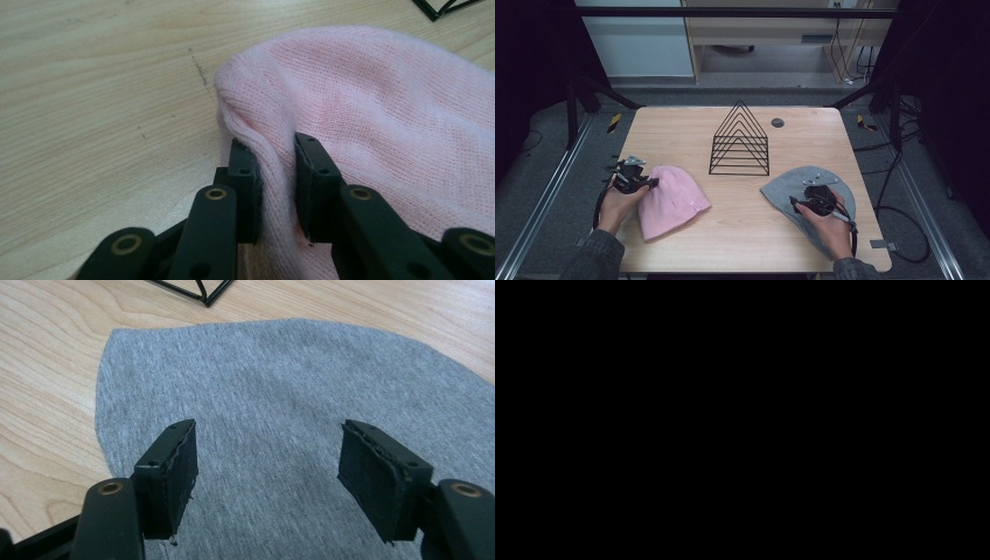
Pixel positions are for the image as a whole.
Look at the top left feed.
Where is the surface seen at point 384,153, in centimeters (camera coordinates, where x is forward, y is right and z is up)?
(11.8, 6.4, -0.6)

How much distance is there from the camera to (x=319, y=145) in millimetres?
93

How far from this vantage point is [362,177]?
0.11 metres

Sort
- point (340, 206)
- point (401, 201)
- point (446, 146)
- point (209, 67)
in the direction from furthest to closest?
point (209, 67)
point (446, 146)
point (401, 201)
point (340, 206)

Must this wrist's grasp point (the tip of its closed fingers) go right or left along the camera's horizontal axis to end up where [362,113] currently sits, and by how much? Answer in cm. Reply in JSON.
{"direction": "right", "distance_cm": 4.7}

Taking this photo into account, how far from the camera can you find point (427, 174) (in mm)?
112

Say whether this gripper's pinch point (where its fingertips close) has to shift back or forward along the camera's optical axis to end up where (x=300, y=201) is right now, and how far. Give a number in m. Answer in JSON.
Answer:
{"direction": "back", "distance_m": 0.028}

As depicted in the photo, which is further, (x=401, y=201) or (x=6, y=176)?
(x=6, y=176)

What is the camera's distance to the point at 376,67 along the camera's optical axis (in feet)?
0.42

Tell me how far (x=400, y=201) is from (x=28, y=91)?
0.644ft

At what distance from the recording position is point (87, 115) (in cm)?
13.9

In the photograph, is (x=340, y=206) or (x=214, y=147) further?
(x=214, y=147)

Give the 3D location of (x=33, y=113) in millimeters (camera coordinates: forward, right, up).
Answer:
(138, -118, 14)

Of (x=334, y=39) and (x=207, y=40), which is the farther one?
(x=207, y=40)

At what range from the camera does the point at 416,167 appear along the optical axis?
11.3 centimetres

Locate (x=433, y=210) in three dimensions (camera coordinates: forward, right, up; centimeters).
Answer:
(9.5, 7.0, -2.7)

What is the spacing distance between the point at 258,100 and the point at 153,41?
100 mm

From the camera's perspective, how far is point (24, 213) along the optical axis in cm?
11.9

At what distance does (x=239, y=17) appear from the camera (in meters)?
0.17

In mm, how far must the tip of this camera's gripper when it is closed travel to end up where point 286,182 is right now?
26

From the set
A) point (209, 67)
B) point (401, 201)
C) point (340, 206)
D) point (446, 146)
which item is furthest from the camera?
point (209, 67)

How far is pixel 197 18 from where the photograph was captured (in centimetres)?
16.7

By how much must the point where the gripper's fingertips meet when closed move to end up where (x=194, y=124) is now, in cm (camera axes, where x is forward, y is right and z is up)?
(2.6, -3.9, 1.6)

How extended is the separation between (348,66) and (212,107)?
0.249 feet

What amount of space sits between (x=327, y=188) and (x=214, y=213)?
3.5cm

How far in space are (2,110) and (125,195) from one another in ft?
0.28
